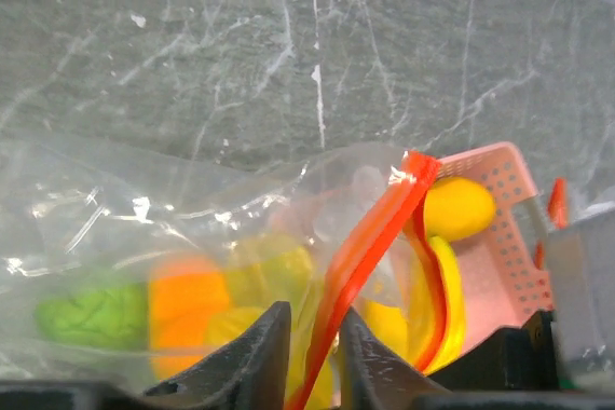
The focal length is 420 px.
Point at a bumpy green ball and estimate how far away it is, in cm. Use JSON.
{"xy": [100, 317], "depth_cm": 30.1}
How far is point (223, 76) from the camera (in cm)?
41.0
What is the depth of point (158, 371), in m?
0.301
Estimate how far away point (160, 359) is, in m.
0.300
